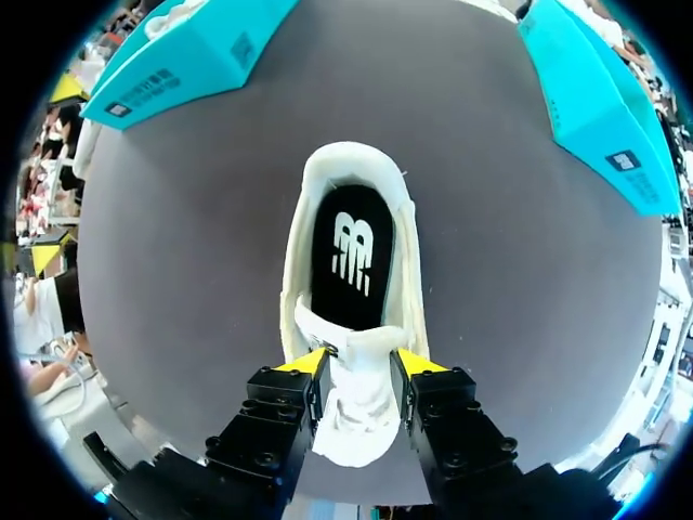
pixel <458, 297> depth estimate (inches) = 8
pixel <174, 219> depth estimate (inches) = 8
pixel <515, 401> depth estimate (inches) = 9
